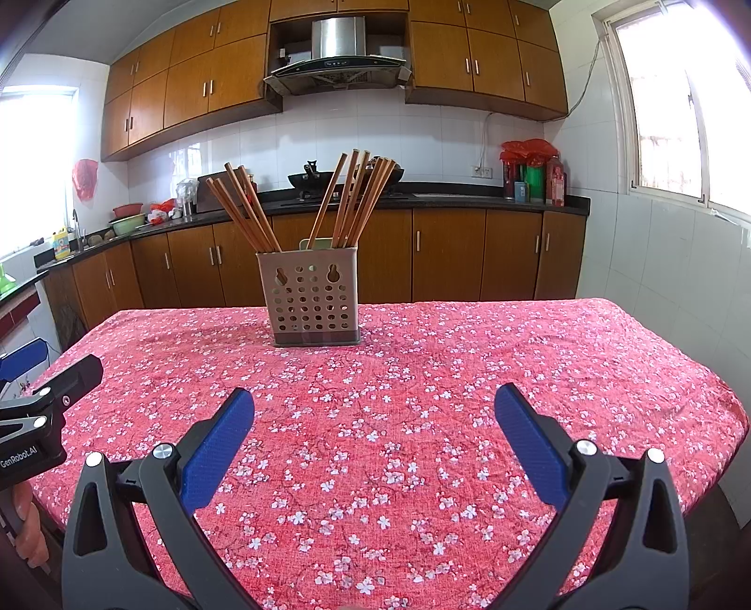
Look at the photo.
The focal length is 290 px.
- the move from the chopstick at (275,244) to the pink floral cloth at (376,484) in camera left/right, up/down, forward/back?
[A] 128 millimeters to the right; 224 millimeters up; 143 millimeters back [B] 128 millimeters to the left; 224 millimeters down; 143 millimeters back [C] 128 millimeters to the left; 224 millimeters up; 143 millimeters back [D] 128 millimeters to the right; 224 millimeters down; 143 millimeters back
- [D] 128 millimeters to the right; 224 millimeters down; 143 millimeters back
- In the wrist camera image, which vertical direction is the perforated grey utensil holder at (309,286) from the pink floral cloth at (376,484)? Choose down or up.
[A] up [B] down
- [A] up
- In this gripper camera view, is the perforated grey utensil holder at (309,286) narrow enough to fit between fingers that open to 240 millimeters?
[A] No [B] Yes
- [B] Yes
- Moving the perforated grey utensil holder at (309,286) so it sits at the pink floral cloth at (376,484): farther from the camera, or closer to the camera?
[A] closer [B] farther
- [A] closer
